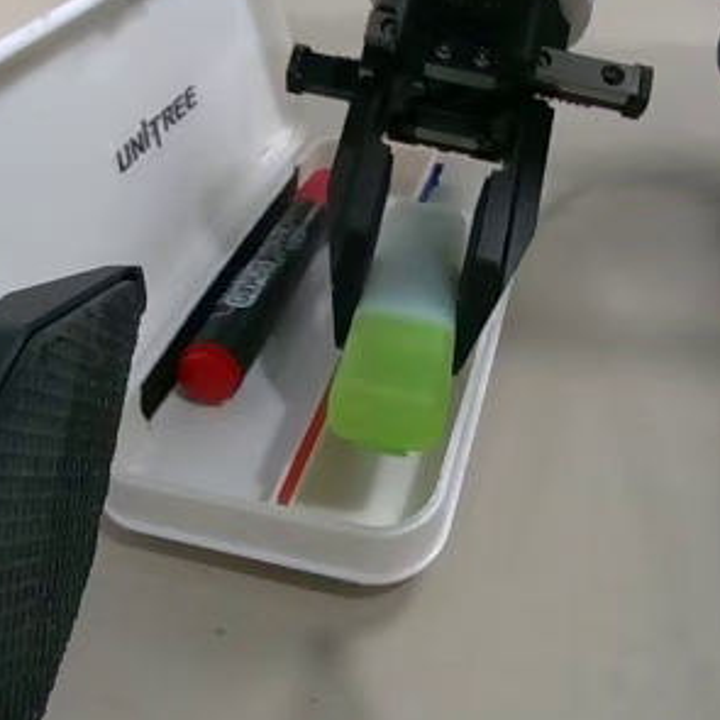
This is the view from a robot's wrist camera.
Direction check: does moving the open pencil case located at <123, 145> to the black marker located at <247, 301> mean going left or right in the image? right
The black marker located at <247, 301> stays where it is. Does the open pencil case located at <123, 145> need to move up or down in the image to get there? down
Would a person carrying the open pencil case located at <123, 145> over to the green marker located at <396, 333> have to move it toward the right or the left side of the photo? right
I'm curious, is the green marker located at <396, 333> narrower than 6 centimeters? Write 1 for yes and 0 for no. 1
